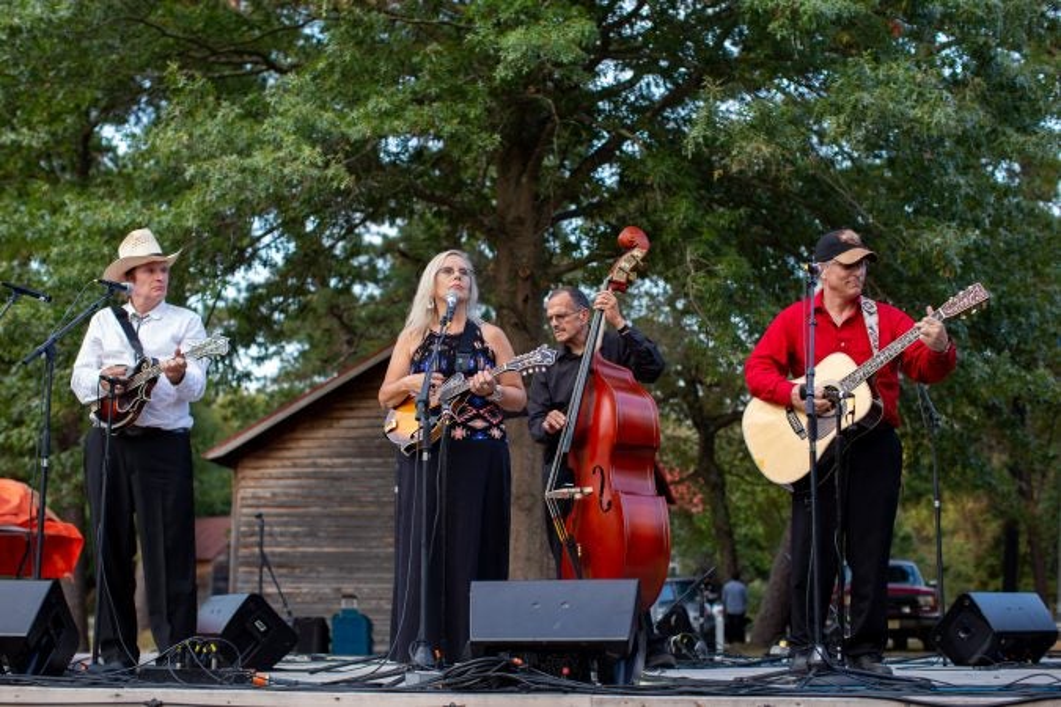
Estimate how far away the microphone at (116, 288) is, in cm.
681.8
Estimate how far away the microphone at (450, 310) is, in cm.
634.8
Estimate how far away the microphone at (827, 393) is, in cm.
603.9
